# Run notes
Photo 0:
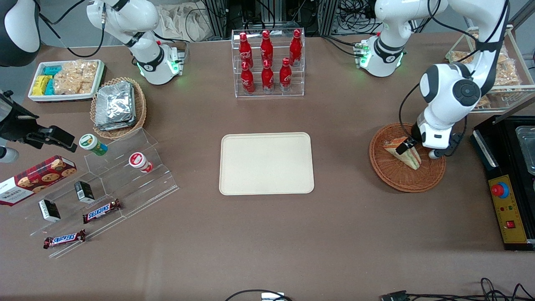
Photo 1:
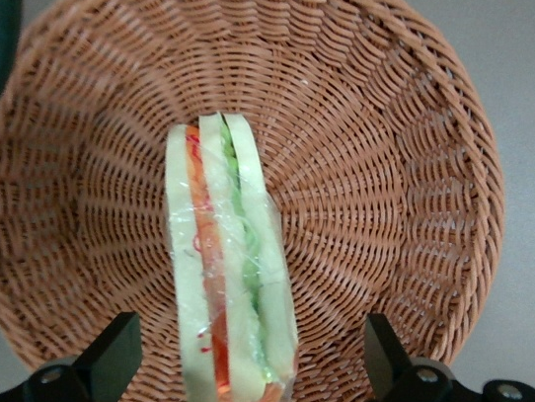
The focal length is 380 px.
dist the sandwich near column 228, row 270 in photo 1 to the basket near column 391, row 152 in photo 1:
14 centimeters
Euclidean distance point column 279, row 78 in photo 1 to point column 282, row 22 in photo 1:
3 centimeters
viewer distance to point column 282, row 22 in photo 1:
22 centimeters
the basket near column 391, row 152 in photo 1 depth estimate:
24 centimeters
